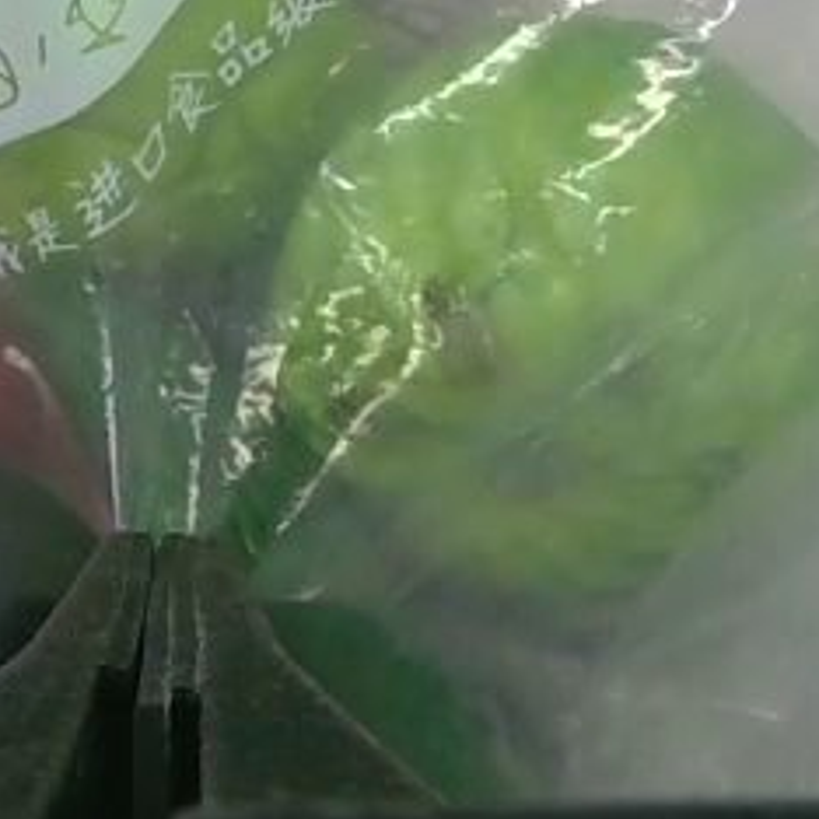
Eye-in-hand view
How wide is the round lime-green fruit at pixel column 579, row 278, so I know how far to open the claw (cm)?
6.9 centimetres
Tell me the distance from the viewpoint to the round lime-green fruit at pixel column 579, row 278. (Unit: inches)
6.6 inches
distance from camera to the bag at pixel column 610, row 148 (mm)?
169 millimetres
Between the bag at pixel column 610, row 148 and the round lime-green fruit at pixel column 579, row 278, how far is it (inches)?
0.7 inches
